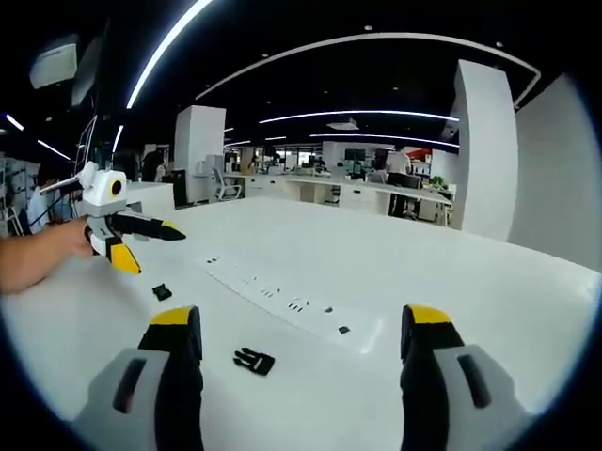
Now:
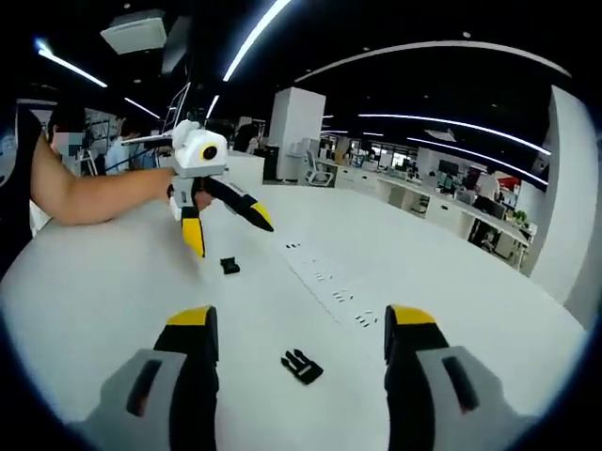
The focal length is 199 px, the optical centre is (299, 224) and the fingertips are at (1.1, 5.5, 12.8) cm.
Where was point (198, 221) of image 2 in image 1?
[124, 245]
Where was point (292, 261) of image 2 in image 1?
[216, 274]
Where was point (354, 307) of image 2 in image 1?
[283, 298]
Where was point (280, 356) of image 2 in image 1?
[232, 357]
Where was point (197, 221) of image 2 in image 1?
[123, 245]
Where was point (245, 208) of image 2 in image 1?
[156, 230]
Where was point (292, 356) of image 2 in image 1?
[242, 354]
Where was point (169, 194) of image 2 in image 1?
[88, 236]
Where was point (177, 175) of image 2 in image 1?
[91, 216]
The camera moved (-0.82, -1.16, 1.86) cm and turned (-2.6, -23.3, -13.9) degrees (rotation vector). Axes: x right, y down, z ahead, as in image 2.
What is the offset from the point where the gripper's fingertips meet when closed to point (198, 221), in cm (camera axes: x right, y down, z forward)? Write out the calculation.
Match in image 1: (124, 245)
Lens distortion: too large to triangulate
Estimated depth ~ 22.2 cm
Right of the camera ~ -12.3 cm
Down from the camera ~ -0.4 cm
Offset = (right, down, depth) - fingertips = (-12.3, -0.4, 22.2) - (1.1, 5.5, 12.8) = (-13.4, -5.9, 9.4) cm
If I closed now, would that point be between the fingertips? no
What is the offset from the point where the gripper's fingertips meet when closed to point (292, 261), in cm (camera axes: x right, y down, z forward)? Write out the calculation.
Match in image 1: (216, 274)
Lens distortion: too large to triangulate
Estimated depth ~ 27.7 cm
Right of the camera ~ -1.1 cm
Down from the camera ~ 5.3 cm
Offset = (right, down, depth) - fingertips = (-1.1, 5.3, 27.7) - (1.1, 5.5, 12.8) = (-2.2, -0.2, 14.9) cm
If I closed now, would that point be between the fingertips? no
